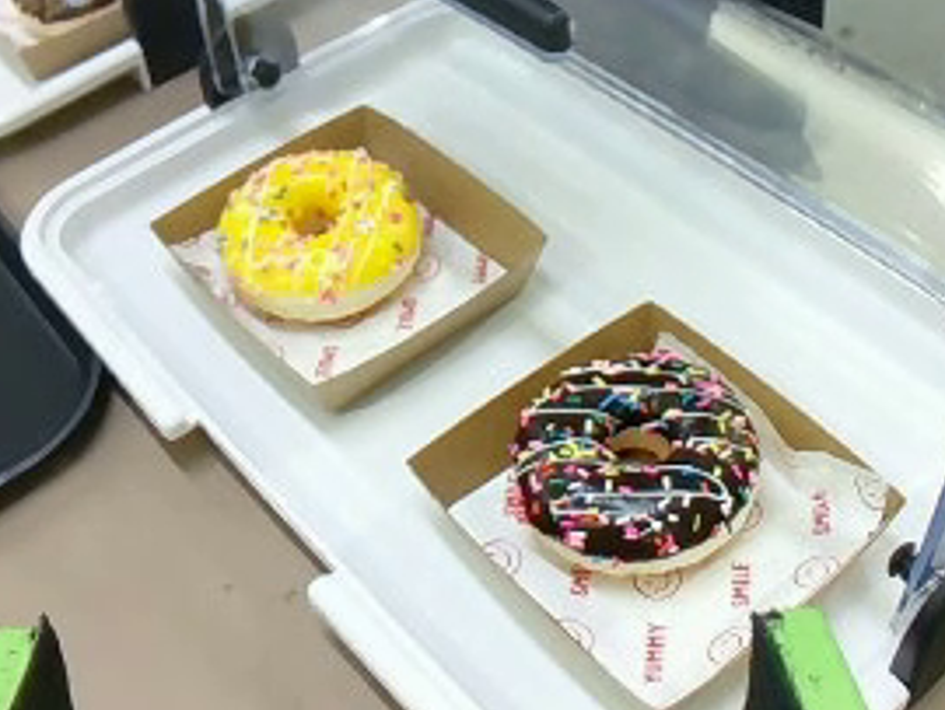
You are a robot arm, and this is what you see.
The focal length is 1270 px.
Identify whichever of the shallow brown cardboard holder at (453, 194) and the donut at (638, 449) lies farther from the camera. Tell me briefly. The shallow brown cardboard holder is deeper.
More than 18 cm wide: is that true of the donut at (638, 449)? Nope.
